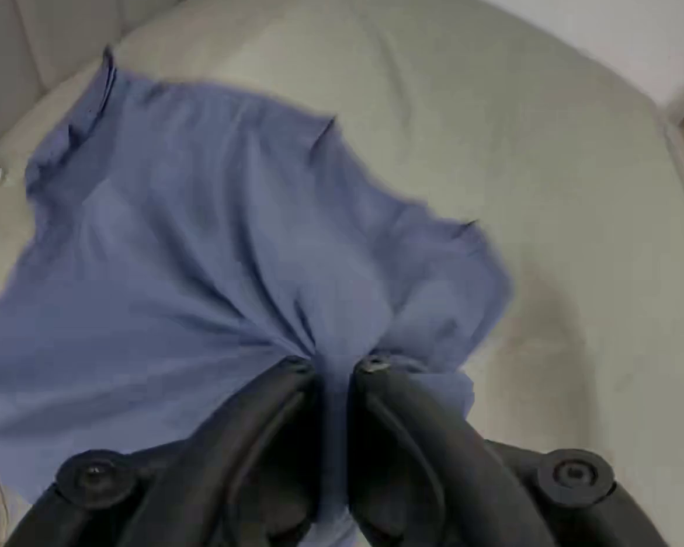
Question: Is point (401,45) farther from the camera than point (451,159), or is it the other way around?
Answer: point (401,45)

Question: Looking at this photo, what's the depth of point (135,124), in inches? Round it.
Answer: 10 inches

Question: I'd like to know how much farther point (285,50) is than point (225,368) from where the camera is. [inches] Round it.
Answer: 6 inches

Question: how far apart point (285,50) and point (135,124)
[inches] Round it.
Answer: 9 inches

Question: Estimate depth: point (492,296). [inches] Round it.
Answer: 10 inches

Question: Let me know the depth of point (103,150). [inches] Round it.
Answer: 10 inches

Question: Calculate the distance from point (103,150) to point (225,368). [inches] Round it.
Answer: 9 inches

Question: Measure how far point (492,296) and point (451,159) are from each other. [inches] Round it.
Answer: 6 inches

